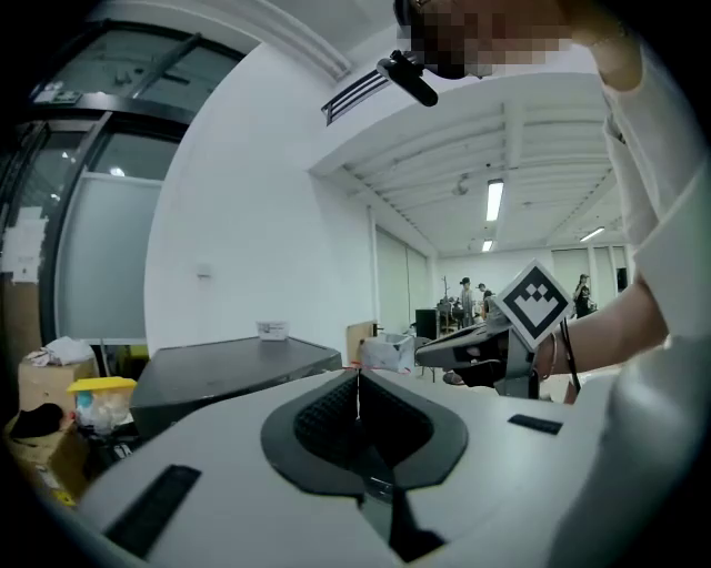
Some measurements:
Question: Checking: how far is pixel [261, 209] from pixel [220, 181]?
A) 0.7 meters
B) 1.3 meters
C) 0.4 meters
Answer: C) 0.4 meters

Question: Pixel [462, 254] nearer to the lens than pixel [220, 181]?
A) Yes
B) No
Answer: B) No

Question: Is it more than 0.9 meters from the camera to pixel [308, 316]?
A) Yes
B) No
Answer: A) Yes

Question: Straight-line distance, pixel [494, 266] to pixel [462, 254]?
A) 1.1 meters
B) 6.1 meters
C) 2.0 meters
D) 3.5 meters
Answer: A) 1.1 meters

